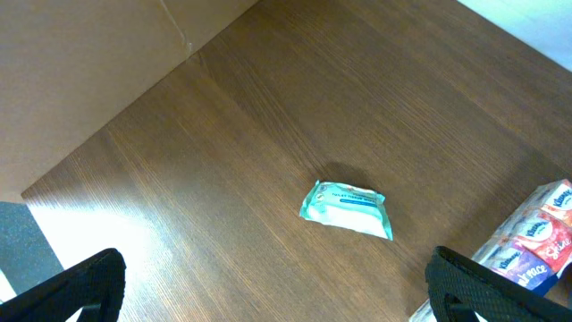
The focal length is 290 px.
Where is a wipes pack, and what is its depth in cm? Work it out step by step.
Location: (347, 208)
Edge pixels: (305, 197), (387, 216)
Size in the image = sqrt((387 - 305)^2 + (216 - 197)^2) = 84 px
Actual size ≈ 11.3 cm
Depth = focal length * actual size / size in the image = 290 * 11.3 / 84 = 39.0 cm
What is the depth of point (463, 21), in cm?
51.0
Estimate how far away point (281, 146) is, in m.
0.474
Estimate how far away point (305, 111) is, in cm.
48.8
